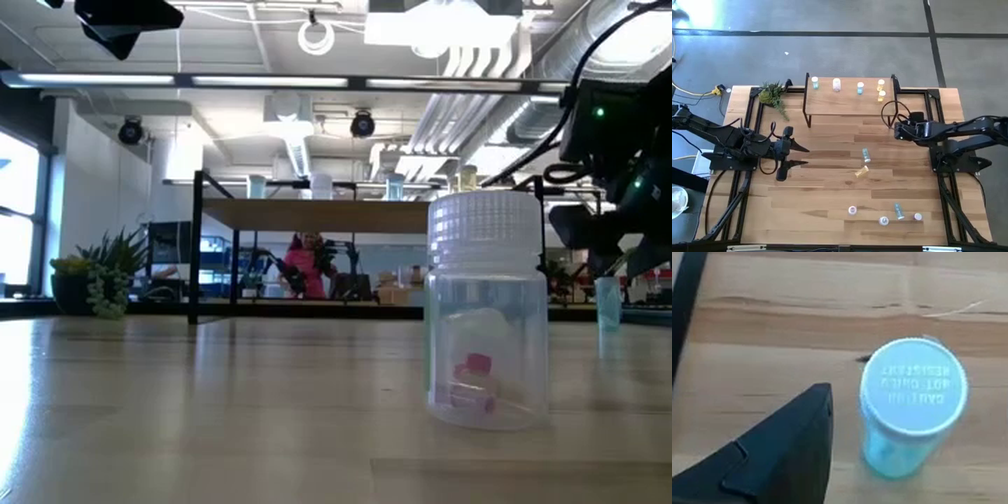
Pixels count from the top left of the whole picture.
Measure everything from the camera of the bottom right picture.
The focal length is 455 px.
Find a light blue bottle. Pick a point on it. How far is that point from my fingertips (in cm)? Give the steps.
Where the fingertips would meet: pixel (931, 400), depth ~ 10.9 cm
Light blue bottle: pixel (910, 408), depth ~ 11.0 cm
Forward = object depth - fingertip depth = 11.0 - 10.9 = 0.1 cm
Right of the fingertips ~ -0.5 cm
Down from the fingertips ~ 0.2 cm
Distance = sqrt(forward**2 + right**2 + down**2) = sqrt(0.1**2 + (-0.5)**2 + 0.2**2) = 0.5 cm
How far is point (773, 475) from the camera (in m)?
0.064
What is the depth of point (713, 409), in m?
0.169
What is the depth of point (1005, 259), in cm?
21.6
